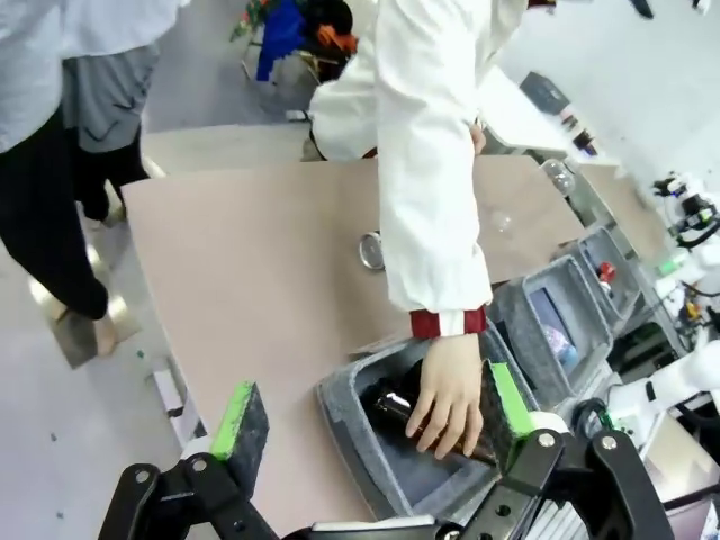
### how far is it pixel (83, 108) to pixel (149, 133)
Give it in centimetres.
92

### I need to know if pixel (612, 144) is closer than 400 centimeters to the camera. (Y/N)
Y

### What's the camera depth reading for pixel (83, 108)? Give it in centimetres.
81

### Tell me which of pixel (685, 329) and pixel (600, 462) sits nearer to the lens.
pixel (600, 462)

